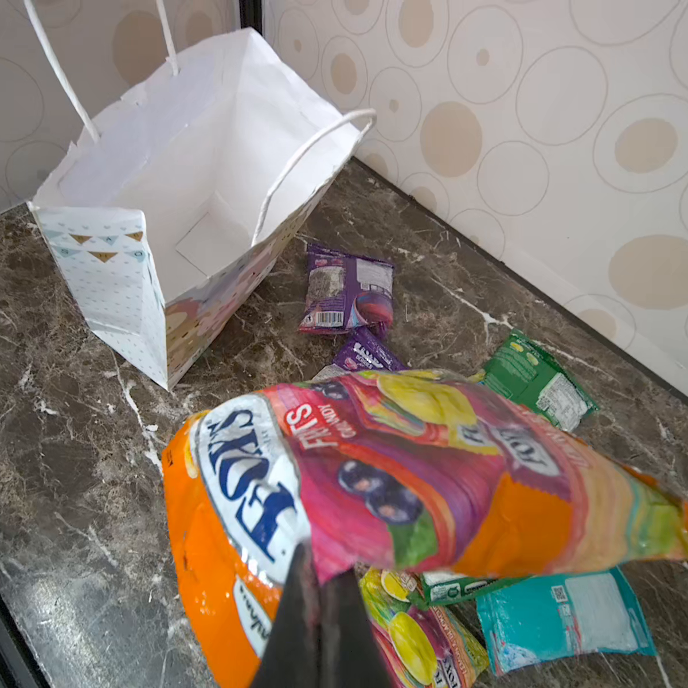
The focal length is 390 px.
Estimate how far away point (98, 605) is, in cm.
35.4
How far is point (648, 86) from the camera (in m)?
0.418
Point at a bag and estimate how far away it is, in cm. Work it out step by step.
Location: (136, 242)
Endpoints: (57, 264), (218, 35)
Apparent span = sqrt((218 - 57)**2 + (264 - 35)**2) = 280 px
Physical span ~ 19.1 cm
Depth = focal length * physical span / apparent span = 390 * 19.1 / 280 = 26.6 cm
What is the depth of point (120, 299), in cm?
32.1
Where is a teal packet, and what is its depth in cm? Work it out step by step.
Location: (552, 617)
Endpoints: (483, 630), (641, 610)
Apparent span = sqrt((641 - 483)**2 + (630 - 610)**2) = 159 px
Physical span ~ 15.4 cm
Depth = focal length * physical span / apparent span = 390 * 15.4 / 159 = 37.8 cm
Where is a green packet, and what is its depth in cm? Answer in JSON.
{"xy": [522, 371], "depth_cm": 49.2}
